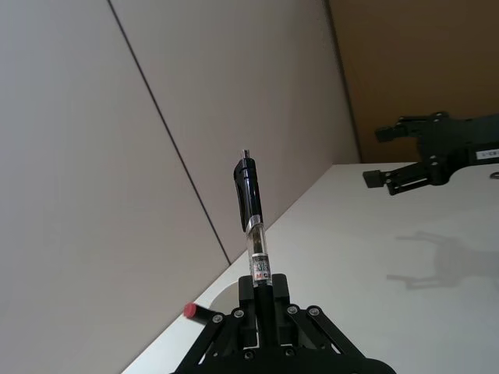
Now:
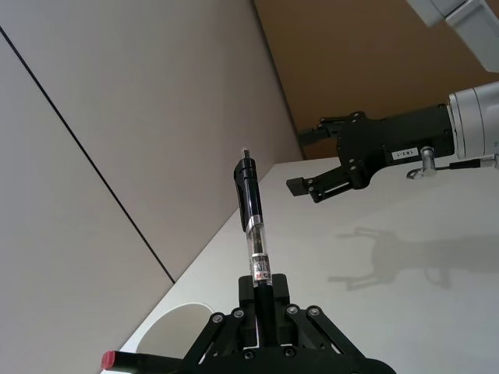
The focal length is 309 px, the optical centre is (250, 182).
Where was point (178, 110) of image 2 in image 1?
[249, 103]
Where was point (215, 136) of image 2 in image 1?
[279, 131]
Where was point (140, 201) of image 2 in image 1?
[209, 185]
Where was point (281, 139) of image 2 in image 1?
[340, 140]
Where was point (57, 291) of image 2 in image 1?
[136, 254]
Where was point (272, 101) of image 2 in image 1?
[335, 102]
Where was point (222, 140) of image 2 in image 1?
[285, 136]
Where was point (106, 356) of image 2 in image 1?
[188, 306]
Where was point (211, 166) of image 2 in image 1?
[273, 159]
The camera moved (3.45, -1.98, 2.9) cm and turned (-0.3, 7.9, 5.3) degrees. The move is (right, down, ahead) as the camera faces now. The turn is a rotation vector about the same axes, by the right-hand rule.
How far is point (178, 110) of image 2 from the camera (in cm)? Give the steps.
In image 1: (249, 103)
Lens distortion: small
Without the rotation = (249, 103) rotated by (0.3, -7.9, -5.3) degrees = (199, 103)
Parallax in x = 199 - 178 = 21 px
Pixels from centre = 199 - 250 = -51 px
Depth = (focal length * move right - pixels from centre * move ahead) / parallax = (309 * 3.45 - (-51) * 2.9) / 21 = (1066.05 - (-147.9)) / 21 = 1213.95 / 21 = 57.8 cm
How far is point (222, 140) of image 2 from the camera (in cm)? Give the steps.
In image 1: (285, 136)
Lens distortion: small
Without the rotation = (285, 136) rotated by (0.3, -7.9, -5.3) degrees = (238, 134)
Parallax in x = 238 - 222 = 16 px
Pixels from centre = 238 - 250 = -12 px
Depth = (focal length * move right - pixels from centre * move ahead) / parallax = (309 * 3.45 - (-12) * 2.9) / 16 = (1066.05 - (-34.8)) / 16 = 1100.85 / 16 = 68.8 cm
